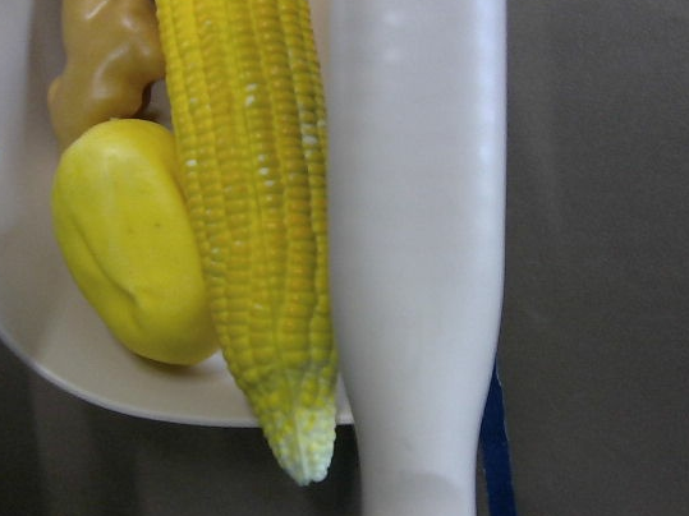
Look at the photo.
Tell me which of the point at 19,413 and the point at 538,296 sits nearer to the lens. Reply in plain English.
In this photo, of the point at 19,413 and the point at 538,296, the one closer to the camera is the point at 538,296.
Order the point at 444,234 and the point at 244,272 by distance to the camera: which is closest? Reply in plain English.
Weighing the point at 444,234 against the point at 244,272 for camera distance, the nearer is the point at 444,234.
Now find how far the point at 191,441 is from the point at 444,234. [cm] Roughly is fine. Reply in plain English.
The distance separating the point at 444,234 and the point at 191,441 is roughly 21 centimeters.
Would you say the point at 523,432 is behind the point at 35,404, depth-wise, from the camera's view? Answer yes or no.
No
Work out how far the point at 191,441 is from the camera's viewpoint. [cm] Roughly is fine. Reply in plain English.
Relative to the camera, the point at 191,441 sits at a depth of 28 centimeters.
